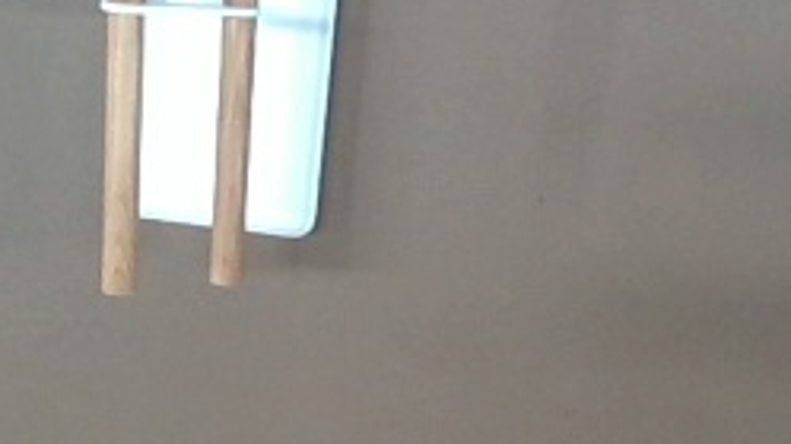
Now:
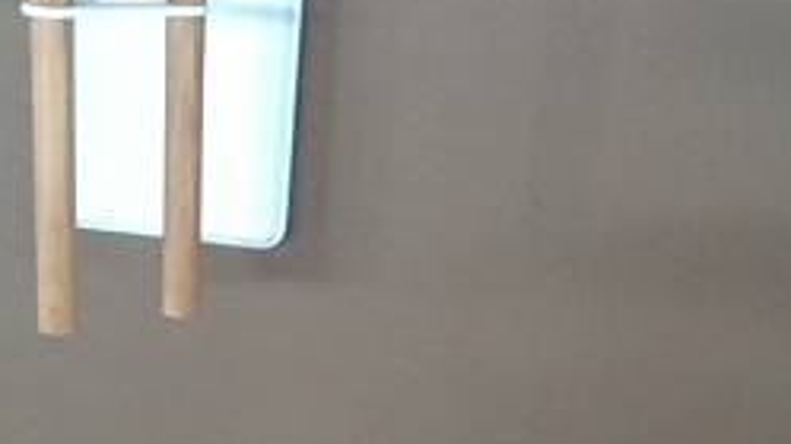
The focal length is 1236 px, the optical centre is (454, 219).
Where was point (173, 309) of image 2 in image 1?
[220, 278]
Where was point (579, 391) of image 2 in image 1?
[579, 373]
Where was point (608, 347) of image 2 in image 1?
[606, 332]
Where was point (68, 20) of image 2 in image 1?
[140, 16]
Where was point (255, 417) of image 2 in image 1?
[283, 394]
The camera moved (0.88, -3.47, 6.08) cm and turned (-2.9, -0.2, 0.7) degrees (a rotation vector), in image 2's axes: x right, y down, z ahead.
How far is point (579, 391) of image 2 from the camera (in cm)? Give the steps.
In image 1: (579, 373)
Lens distortion: small
Without the rotation = (579, 373) rotated by (2.9, 0.2, -0.7) degrees = (584, 308)
Disparity in y = 308 - 391 = -83 px
Pixels from centre = 308 - 219 = 89 px
Depth = (focal length · move down - pixels from centre · move ahead) / disparity = (1236 · (-3.47) - 89 · 6.08) / (-83) = (-4288.92 - 541.12) / (-83) = -4830.04 / (-83) = 58.2 cm
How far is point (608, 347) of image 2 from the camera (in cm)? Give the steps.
In image 1: (606, 332)
Lens distortion: small
Without the rotation = (606, 332) rotated by (2.9, 0.2, -0.7) degrees = (611, 267)
Disparity in y = 267 - 347 = -80 px
Pixels from centre = 267 - 219 = 48 px
Depth = (focal length · move down - pixels from centre · move ahead) / disparity = (1236 · (-3.47) - 48 · 6.08) / (-80) = (-4288.92 - 291.84) / (-80) = -4580.76 / (-80) = 57.3 cm
